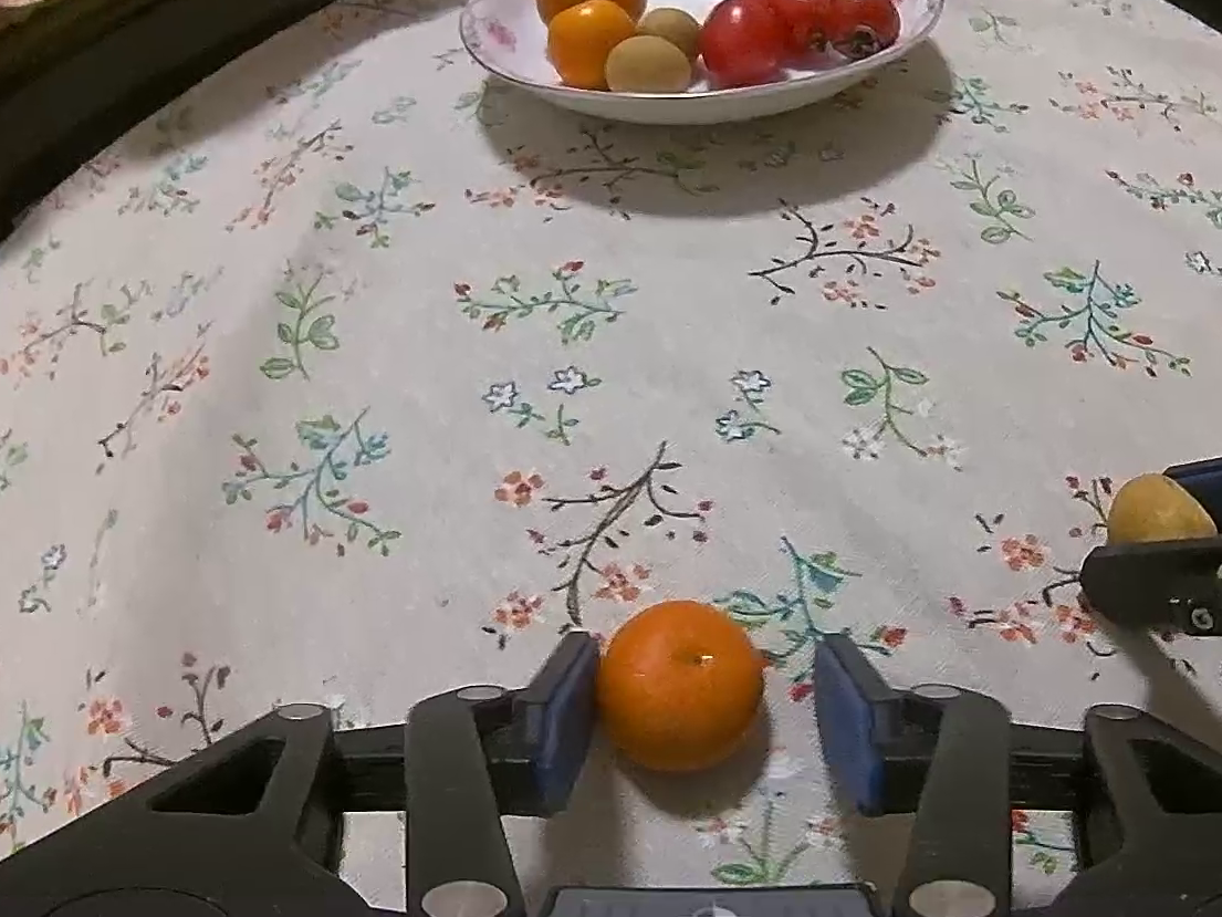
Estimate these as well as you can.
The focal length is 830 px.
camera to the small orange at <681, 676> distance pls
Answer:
5.4 inches
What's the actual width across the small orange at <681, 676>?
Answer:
1.1 inches
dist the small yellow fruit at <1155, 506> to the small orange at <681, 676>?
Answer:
4.2 inches
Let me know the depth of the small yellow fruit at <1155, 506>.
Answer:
6.3 inches
